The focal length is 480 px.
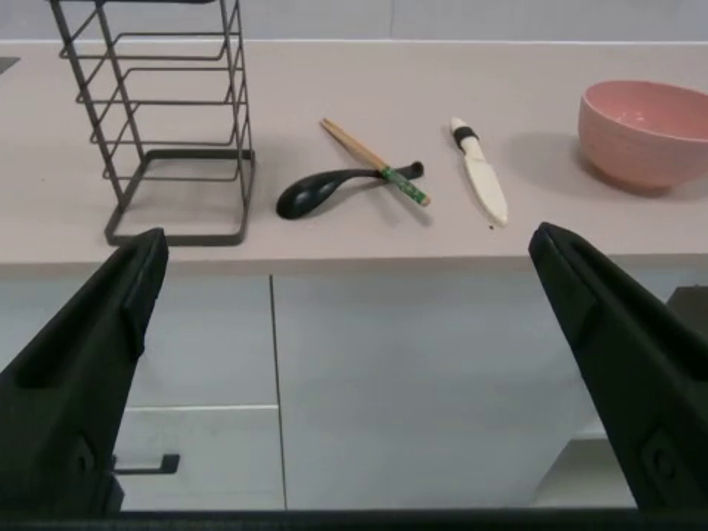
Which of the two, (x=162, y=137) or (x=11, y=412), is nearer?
(x=11, y=412)

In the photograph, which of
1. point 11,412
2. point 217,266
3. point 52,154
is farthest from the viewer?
point 52,154

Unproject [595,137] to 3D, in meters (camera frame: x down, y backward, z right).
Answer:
(-0.127, -0.497, 0.238)

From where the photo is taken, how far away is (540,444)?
675mm

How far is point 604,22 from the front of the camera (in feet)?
2.947

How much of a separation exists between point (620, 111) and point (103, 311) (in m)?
0.612

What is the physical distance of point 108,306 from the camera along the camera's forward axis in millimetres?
94

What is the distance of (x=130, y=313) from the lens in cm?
9.8

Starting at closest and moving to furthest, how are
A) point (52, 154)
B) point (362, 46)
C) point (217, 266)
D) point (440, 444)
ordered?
point (217, 266)
point (52, 154)
point (440, 444)
point (362, 46)

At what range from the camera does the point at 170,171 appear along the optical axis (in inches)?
18.89

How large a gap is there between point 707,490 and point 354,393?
492 mm

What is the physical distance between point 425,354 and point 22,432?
470 mm

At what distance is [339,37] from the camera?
2.777ft

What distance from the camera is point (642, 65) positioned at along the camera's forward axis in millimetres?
846

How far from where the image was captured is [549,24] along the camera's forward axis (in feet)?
2.902

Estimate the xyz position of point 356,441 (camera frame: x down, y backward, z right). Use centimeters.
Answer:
(23.1, -62.8, 0.1)

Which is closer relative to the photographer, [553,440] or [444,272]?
[444,272]

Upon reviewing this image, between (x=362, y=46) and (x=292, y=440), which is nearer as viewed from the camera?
(x=292, y=440)

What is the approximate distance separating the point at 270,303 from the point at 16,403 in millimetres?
369

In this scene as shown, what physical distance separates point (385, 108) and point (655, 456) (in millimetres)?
603

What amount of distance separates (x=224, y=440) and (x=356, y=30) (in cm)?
69.9

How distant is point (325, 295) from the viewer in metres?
0.438

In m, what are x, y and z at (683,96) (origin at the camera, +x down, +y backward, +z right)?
(-0.182, -0.546, 0.354)
